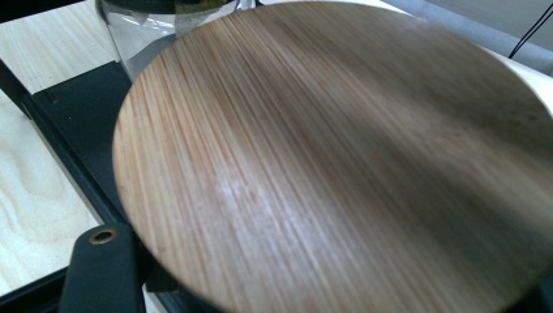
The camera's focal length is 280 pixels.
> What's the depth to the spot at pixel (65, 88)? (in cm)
Approximately 18.7 cm.
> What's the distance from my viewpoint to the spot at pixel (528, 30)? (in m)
I'd say 1.149 m.
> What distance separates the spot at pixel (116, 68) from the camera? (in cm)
It's roughly 20.2 cm from the lens.
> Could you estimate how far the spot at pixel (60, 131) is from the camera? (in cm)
Depth: 16.4 cm.
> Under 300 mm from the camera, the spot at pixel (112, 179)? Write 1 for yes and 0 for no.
1
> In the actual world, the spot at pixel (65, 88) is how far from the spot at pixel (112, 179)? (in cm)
Best guess: 8.9 cm.
